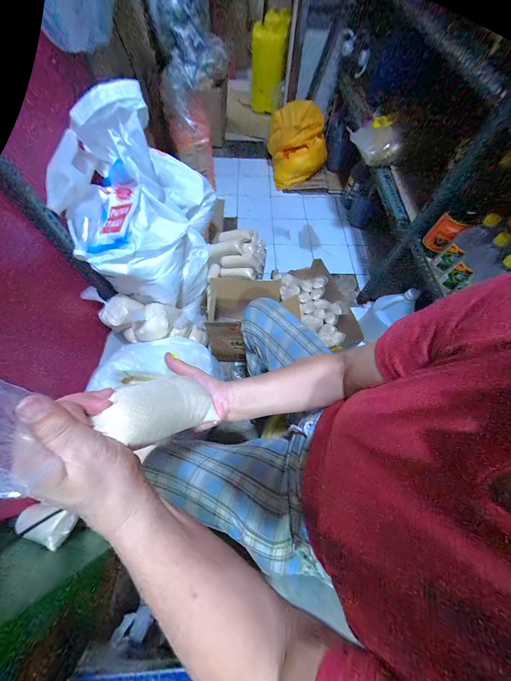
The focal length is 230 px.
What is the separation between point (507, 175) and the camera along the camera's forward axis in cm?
45.7

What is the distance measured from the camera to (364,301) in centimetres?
109.6

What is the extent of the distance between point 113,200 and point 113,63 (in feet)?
1.68

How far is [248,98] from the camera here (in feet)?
5.72

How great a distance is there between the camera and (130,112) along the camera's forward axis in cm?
55.9

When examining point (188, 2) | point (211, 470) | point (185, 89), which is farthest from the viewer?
point (185, 89)

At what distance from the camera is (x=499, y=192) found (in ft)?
1.62

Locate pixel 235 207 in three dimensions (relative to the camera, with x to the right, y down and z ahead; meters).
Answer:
(-0.115, -0.784, 1.366)

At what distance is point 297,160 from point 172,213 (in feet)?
3.70

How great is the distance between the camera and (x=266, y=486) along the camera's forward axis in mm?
413

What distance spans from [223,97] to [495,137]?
1392 millimetres

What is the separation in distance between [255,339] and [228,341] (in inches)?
8.94

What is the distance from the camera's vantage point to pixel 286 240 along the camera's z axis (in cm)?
126.7

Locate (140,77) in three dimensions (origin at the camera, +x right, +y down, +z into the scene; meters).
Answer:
(-0.533, -1.226, 1.080)

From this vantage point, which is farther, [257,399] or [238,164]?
[238,164]

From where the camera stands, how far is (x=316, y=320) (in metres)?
0.88

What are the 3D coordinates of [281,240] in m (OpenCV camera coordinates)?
(0.141, -0.540, 1.256)

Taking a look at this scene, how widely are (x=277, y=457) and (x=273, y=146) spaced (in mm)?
1972

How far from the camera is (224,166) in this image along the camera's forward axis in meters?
1.39

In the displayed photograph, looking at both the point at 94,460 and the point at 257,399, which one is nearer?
the point at 94,460

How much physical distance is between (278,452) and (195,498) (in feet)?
0.56

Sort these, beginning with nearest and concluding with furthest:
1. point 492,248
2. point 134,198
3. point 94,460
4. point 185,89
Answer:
point 94,460, point 492,248, point 134,198, point 185,89

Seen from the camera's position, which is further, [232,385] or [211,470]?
[211,470]
